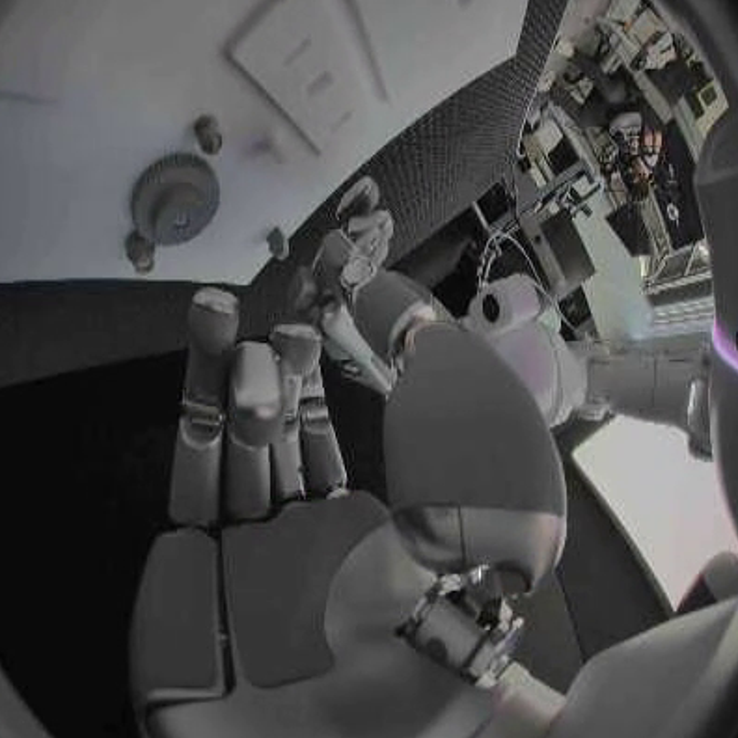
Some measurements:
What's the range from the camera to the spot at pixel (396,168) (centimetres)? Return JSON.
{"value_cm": 26.5}
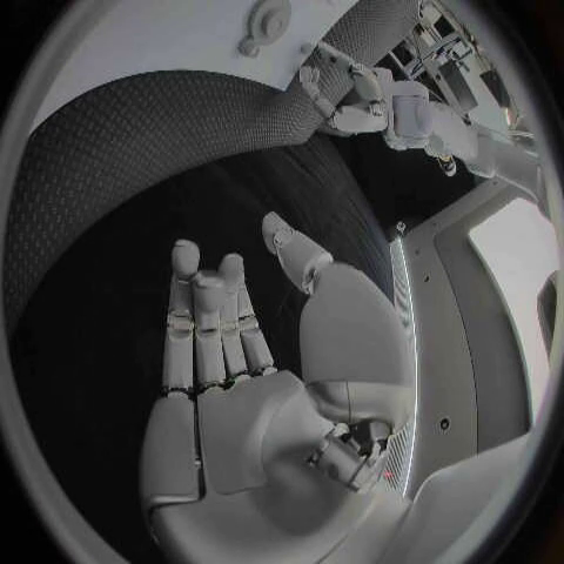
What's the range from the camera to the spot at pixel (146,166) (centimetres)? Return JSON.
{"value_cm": 15.1}
